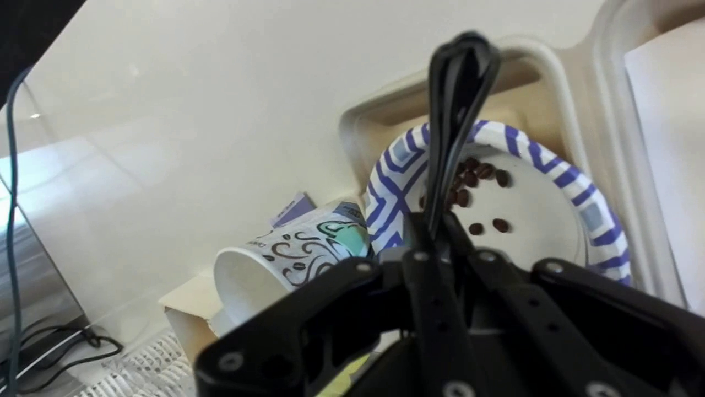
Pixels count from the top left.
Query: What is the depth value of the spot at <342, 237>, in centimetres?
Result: About 27.3 centimetres.
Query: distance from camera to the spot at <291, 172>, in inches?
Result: About 14.1 inches.
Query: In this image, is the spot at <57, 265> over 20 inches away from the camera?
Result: Yep.
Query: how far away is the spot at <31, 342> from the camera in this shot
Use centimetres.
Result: About 101.7 centimetres.
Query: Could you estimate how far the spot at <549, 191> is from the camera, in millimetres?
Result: About 220 millimetres.
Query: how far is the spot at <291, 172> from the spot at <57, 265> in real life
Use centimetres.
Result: About 108.1 centimetres.
